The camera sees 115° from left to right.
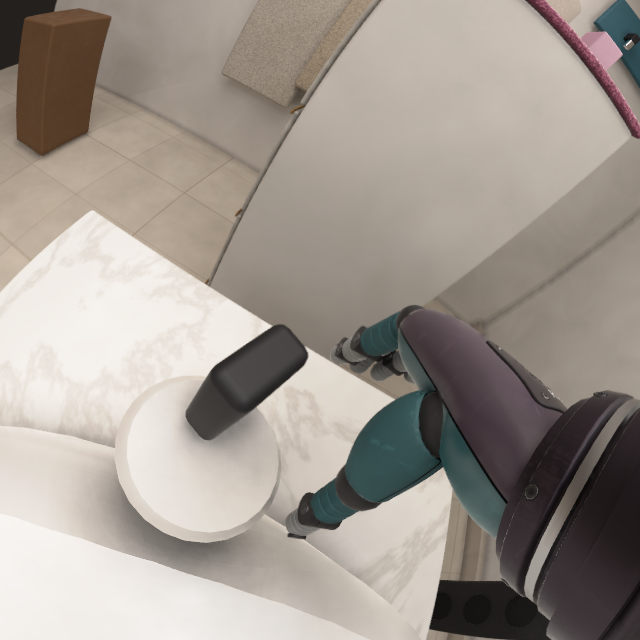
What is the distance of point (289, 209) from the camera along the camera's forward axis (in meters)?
0.632

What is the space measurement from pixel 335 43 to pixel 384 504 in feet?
5.560

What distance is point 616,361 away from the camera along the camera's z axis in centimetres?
109.4

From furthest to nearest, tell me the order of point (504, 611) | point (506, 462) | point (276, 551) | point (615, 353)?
point (615, 353) > point (504, 611) > point (276, 551) > point (506, 462)

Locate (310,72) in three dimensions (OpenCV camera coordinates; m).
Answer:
(-0.046, -1.208, 1.232)

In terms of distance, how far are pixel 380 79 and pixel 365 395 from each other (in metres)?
0.484

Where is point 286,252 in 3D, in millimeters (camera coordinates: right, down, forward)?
(-77, -154, 716)

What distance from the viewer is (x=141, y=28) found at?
3.895ft

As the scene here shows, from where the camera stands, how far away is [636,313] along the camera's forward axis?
3.510 ft

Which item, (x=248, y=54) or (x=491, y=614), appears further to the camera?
(x=248, y=54)

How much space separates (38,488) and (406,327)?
191 mm

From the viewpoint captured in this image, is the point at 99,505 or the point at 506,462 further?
the point at 99,505

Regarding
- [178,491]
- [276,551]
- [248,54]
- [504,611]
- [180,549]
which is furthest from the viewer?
[248,54]

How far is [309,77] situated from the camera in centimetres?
125.3

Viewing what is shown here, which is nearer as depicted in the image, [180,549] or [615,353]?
[180,549]

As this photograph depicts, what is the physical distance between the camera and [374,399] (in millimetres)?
404

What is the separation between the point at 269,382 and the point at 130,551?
0.114 meters

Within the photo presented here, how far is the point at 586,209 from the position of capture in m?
1.370

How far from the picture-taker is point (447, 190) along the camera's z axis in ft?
1.681

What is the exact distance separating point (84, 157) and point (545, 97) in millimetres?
1889

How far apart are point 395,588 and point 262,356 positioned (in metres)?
0.373

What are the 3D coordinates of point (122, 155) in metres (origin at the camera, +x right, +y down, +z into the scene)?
(-1.078, -0.897, 1.348)

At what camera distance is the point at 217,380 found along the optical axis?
74mm
